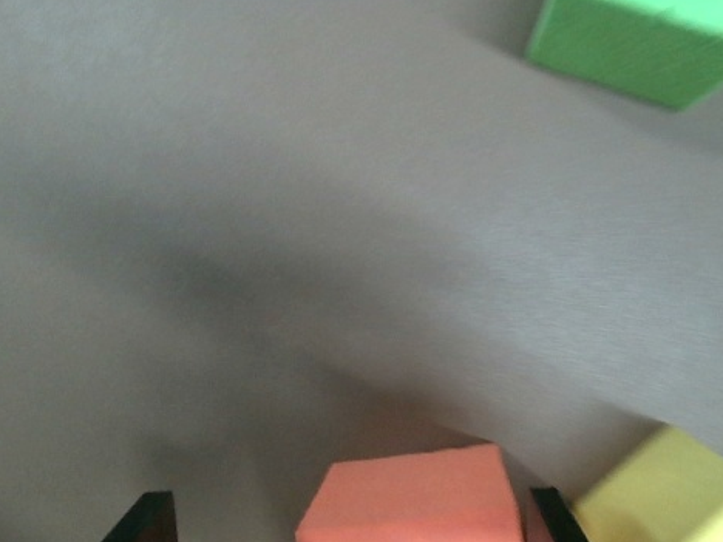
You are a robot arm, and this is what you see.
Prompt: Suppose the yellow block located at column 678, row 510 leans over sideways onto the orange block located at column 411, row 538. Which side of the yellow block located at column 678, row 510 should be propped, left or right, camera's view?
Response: left

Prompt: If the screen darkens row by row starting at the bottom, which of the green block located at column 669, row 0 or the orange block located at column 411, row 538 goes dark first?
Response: the orange block

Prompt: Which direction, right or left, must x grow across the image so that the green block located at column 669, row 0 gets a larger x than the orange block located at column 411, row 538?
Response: right

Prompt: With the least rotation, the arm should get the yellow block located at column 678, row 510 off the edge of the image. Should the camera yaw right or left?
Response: left

